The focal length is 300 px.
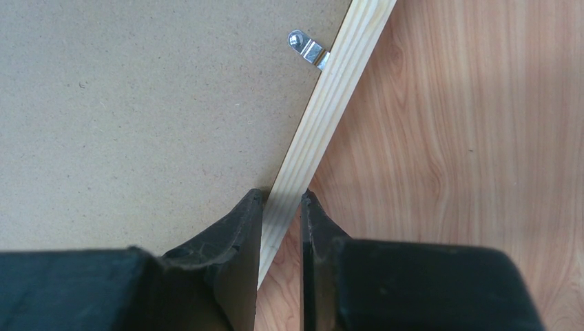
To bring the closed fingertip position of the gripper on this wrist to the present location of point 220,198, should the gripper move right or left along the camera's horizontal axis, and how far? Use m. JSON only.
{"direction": "left", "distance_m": 0.031}

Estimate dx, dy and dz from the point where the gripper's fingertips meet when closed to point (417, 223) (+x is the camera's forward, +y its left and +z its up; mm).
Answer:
(0, -71, -12)

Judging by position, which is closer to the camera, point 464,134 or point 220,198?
point 464,134

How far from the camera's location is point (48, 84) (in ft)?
0.498

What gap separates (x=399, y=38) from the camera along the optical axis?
123 millimetres

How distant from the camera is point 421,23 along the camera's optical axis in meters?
0.120

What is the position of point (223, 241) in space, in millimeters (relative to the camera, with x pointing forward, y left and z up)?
(86, 19, -22)

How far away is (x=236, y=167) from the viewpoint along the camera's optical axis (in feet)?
0.492

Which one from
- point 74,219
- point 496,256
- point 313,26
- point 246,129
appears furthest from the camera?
point 74,219

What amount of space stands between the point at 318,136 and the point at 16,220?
0.666 feet

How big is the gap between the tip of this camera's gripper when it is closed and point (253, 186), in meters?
0.015

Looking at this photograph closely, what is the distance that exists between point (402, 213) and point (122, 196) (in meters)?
0.154

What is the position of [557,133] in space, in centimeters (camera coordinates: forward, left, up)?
(12.5, -11.5, 1.3)

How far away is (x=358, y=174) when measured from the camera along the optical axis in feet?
0.481

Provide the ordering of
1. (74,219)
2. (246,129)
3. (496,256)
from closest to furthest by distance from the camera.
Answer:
(496,256) < (246,129) < (74,219)

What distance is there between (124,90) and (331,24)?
10.4cm

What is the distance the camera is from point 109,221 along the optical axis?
17.6cm

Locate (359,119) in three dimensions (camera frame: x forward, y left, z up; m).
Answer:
(0.137, -0.033, 0.021)

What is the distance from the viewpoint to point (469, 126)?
0.130 metres

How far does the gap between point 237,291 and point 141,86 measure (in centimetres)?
10.7

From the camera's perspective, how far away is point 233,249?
0.280 ft

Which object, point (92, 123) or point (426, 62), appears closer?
point (426, 62)

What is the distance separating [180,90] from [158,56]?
0.018m

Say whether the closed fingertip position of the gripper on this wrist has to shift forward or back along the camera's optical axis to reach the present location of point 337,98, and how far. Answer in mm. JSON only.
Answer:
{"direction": "back", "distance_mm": 26}

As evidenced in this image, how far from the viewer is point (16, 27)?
5.67 inches

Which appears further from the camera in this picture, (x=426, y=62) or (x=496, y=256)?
(x=426, y=62)

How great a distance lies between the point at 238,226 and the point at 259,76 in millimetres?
69
